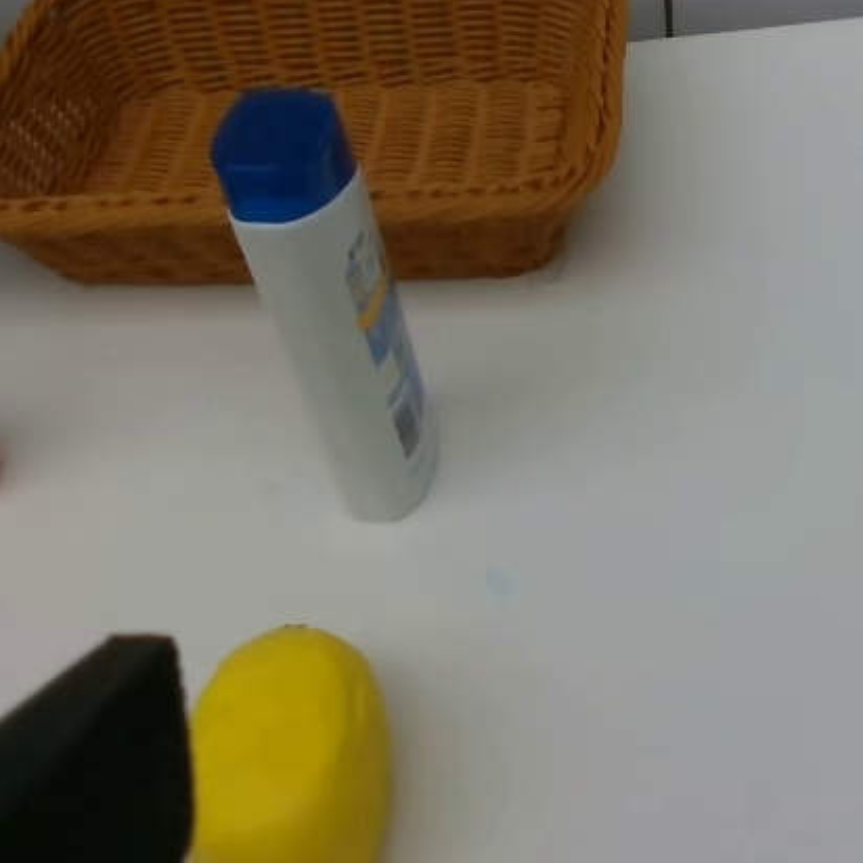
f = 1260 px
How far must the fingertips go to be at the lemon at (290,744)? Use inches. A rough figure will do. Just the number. 10
